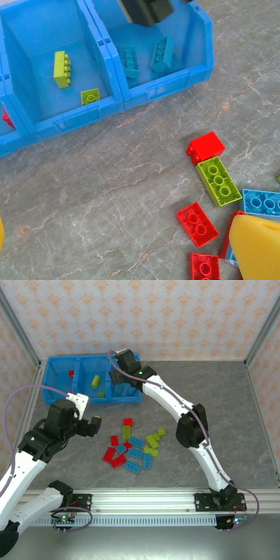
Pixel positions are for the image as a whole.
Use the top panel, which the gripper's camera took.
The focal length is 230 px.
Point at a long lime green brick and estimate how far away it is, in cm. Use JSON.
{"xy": [62, 68], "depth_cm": 42.0}
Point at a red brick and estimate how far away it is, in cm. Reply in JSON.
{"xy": [197, 223], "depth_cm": 29.9}
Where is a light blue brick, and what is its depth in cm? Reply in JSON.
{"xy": [271, 204], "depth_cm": 29.5}
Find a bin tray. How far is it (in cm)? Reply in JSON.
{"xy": [162, 87], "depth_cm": 36.2}
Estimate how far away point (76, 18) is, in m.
0.451
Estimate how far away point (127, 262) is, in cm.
30.3
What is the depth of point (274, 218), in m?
0.294
